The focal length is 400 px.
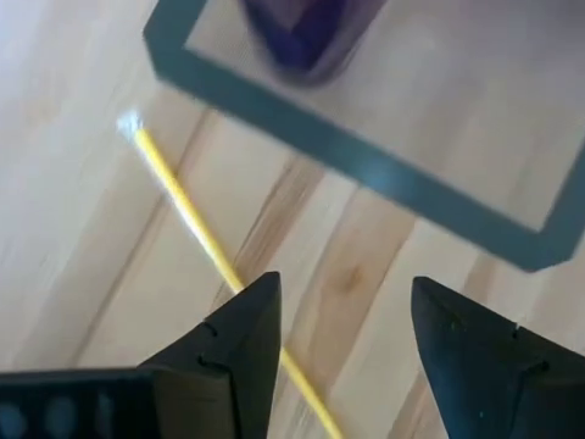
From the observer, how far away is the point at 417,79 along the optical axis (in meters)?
0.238

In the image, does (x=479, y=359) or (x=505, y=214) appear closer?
(x=479, y=359)

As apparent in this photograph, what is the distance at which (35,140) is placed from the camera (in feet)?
0.774

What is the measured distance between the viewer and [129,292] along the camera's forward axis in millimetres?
236

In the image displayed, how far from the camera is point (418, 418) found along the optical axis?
9.28 inches

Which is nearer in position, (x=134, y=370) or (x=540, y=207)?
(x=134, y=370)

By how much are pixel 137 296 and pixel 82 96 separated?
121mm

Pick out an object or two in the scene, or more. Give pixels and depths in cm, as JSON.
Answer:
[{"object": "thin yellow utensil", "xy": [183, 200], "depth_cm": 23.6}]

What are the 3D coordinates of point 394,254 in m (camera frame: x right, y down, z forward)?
(0.062, 0.021, 0.237)

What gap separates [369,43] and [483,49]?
0.235 ft

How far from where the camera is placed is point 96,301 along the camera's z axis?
0.772 ft

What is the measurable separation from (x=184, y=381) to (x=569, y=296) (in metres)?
0.269

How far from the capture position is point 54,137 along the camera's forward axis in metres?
0.236

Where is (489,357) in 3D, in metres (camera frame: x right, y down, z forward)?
(0.034, 0.024, 0.065)

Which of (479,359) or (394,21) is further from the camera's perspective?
(394,21)

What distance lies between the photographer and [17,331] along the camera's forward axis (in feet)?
0.771

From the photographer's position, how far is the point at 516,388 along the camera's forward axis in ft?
0.192

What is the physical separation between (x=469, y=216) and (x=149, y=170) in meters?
0.195
